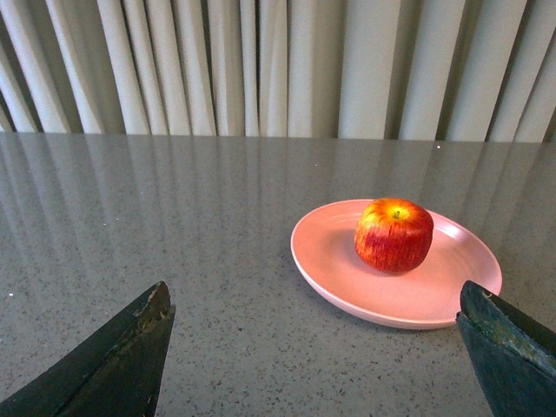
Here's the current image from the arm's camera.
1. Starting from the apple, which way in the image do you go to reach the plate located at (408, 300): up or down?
down
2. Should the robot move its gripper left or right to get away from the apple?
left
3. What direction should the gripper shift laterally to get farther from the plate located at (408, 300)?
left
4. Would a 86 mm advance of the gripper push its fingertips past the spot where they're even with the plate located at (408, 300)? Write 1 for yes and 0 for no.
0
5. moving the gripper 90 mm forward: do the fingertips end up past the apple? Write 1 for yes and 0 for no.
0
